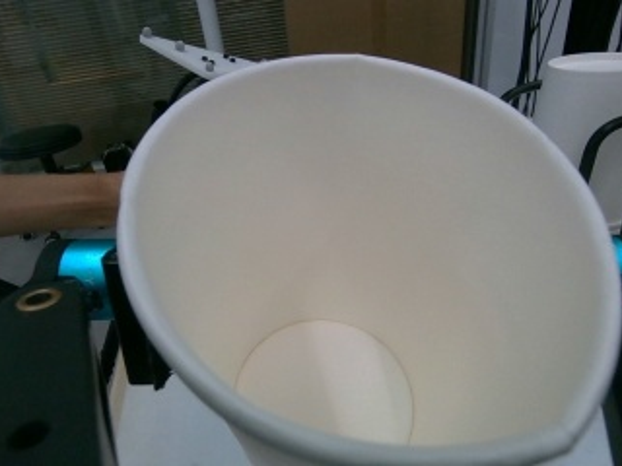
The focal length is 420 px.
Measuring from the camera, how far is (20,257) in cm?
188.9

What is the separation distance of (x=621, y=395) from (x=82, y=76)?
2.929 meters

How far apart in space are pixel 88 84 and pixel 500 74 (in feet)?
7.633

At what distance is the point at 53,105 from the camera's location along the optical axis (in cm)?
248.1

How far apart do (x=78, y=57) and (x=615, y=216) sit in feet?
9.289

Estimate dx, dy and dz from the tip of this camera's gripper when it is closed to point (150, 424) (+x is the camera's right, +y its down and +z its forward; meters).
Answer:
(-0.099, 0.104, 0.129)

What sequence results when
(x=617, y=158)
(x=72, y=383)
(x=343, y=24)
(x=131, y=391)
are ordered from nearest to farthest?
(x=72, y=383) < (x=617, y=158) < (x=131, y=391) < (x=343, y=24)

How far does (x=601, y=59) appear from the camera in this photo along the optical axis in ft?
0.804

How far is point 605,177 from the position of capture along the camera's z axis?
0.242 m

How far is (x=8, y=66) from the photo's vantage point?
7.598ft

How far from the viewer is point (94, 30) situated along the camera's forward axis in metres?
2.368

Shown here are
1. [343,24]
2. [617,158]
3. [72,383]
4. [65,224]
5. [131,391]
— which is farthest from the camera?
[343,24]

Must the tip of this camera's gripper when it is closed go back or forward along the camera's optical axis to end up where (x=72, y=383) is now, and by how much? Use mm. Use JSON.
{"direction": "back", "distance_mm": 61}

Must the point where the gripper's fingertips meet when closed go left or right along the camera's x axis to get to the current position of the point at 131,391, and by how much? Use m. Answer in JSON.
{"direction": "left", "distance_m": 0.120}

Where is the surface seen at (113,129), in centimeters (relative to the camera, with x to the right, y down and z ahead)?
(-126.4, -66.7, 266.5)

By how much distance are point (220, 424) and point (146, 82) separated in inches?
108.49

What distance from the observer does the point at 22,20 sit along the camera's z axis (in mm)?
2242

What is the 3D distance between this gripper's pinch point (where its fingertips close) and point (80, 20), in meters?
2.840

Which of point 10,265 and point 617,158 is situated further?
point 10,265

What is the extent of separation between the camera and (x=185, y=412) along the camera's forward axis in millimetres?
246

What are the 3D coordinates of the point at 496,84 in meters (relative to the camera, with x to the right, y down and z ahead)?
(0.951, -0.763, 2.179)

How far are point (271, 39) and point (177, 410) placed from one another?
8.976 ft

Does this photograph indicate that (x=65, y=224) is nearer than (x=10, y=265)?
Yes

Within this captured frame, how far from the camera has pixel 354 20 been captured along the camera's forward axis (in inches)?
68.44

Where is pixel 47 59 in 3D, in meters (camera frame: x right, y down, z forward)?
(-1.506, -0.996, 2.360)

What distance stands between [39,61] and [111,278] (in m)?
2.913

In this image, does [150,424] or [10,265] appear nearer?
[150,424]
